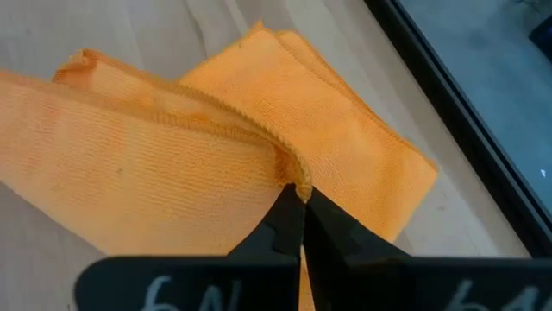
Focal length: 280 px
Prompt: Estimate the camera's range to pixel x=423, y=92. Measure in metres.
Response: I'd estimate 0.263 metres.

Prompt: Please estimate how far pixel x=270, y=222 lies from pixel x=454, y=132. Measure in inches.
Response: Roughly 9.5 inches.

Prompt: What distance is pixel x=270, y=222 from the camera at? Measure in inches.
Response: 2.9 inches from the camera.

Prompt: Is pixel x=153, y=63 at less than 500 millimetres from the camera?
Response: Yes

